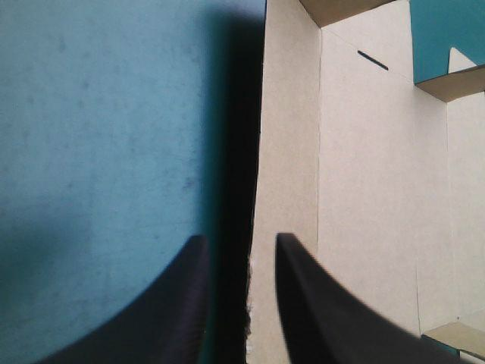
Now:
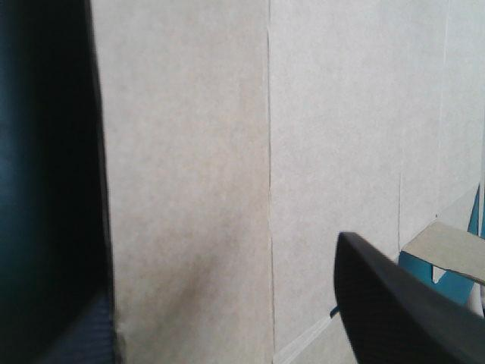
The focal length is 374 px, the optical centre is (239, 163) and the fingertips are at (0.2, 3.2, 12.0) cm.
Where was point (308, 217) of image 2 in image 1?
[341, 272]
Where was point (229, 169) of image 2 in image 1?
[296, 217]
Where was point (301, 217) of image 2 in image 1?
[337, 270]
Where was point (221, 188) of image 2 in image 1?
[292, 224]
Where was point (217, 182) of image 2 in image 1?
[290, 220]
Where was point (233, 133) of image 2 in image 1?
[299, 200]
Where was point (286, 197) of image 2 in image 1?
[327, 253]
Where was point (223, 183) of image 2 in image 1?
[293, 222]
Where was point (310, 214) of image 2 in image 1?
[343, 270]
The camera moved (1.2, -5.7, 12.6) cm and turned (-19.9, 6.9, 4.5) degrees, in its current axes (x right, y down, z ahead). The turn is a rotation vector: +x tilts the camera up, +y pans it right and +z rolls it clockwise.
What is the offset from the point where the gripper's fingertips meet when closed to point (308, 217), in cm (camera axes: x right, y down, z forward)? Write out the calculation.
In image 1: (341, 272)
Lens distortion: small
With the camera's turn undone = (341, 272) rotated by (19.9, -6.9, -4.5) degrees = (294, 132)
Parallax in y = 132 - 217 = -85 px
Pixels from centre = 132 - 163 = -31 px
Depth = (focal length * move down - pixels from centre * move ahead) / parallax = (374 * (-5.7) - (-31) * 12.6) / (-85) = (-2131.8 - (-390.6)) / (-85) = -1741.2 / (-85) = 20.5 cm
Right of the camera = (x - centre x) * depth / focal length = (308 - 239) * 20.5 / 374 = 3.8 cm
Down from the camera = (y - centre y) * depth / focal length = (217 - 163) * 20.5 / 374 = 3.0 cm
Offset = (right, down, depth) - fingertips = (3.8, 3.0, 20.5) - (0.2, 3.2, 12.0) = (3.6, -0.2, 8.5) cm
Between the fingers? no
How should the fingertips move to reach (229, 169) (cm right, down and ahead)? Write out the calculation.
In image 1: (296, 217)
Lens distortion: small
With the camera's turn undone = (296, 217) rotated by (19.9, -6.9, -4.5) degrees = (249, 83)
Parallax in y = 83 - 169 = -86 px
Pixels from centre = 83 - 163 = -80 px
Depth = (focal length * move down - pixels from centre * move ahead) / parallax = (374 * (-5.7) - (-80) * 12.6) / (-86) = (-2131.8 - (-1008)) / (-86) = -1123.8 / (-86) = 13.1 cm
Right of the camera = (x - centre x) * depth / focal length = (229 - 239) * 13.1 / 374 = -0.4 cm
Down from the camera = (y - centre y) * depth / focal length = (169 - 163) * 13.1 / 374 = 0.2 cm
Offset = (right, down, depth) - fingertips = (-0.4, 0.2, 13.1) - (0.2, 3.2, 12.0) = (-0.6, -3.0, 1.1) cm
Between the fingers? no
